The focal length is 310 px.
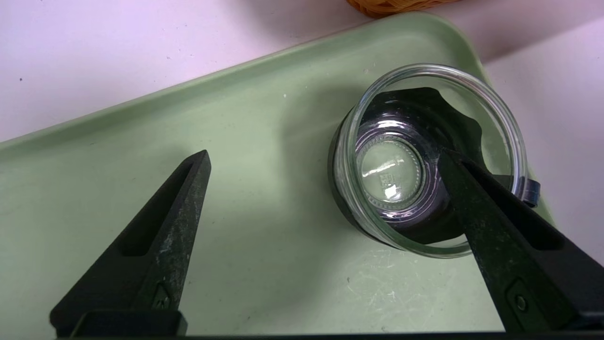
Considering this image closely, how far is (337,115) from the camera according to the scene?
0.540 feet

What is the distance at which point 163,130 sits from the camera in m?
0.15

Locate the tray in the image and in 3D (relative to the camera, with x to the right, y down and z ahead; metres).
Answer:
[142, 123], at (-0.078, -0.022, 0.151)

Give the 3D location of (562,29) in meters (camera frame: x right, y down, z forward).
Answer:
(0.170, -0.089, 0.195)

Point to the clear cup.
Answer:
(424, 156)

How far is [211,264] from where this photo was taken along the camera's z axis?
0.477 ft

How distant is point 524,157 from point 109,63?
19.9cm

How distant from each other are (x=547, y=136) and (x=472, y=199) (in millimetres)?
132

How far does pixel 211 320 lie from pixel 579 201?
0.709 feet

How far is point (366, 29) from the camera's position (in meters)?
0.17

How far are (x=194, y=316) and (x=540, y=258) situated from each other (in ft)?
0.45

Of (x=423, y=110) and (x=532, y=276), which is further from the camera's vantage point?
(x=423, y=110)

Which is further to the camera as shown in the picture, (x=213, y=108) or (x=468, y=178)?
(x=213, y=108)

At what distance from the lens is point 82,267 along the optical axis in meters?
0.14

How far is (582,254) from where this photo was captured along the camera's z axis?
0.07m

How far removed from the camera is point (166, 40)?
160 millimetres

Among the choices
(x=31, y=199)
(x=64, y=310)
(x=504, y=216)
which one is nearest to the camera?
(x=64, y=310)

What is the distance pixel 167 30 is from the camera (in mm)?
161

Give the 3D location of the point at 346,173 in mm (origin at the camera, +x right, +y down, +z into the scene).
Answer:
(18, 2, 114)
